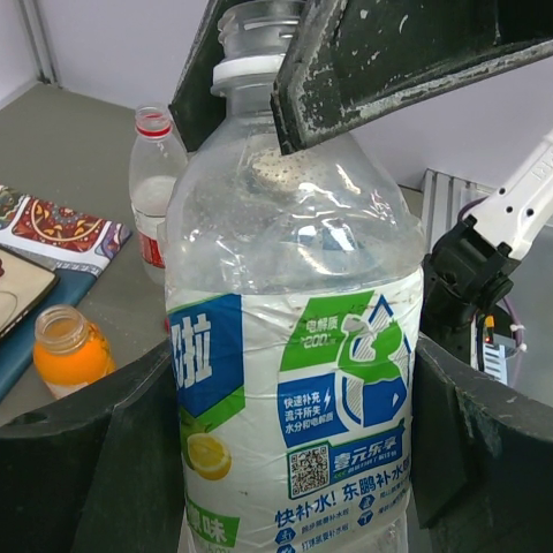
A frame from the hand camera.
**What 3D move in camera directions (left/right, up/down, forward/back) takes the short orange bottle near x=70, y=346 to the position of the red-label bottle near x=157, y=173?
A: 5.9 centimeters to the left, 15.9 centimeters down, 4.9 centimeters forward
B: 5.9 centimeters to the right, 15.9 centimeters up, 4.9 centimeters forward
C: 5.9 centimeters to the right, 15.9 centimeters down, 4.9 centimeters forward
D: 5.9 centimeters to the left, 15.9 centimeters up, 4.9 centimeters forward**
B

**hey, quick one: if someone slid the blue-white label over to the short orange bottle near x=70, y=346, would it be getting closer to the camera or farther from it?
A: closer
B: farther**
B

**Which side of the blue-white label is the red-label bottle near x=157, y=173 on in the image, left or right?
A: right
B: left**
B

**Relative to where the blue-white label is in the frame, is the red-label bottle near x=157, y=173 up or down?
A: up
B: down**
A

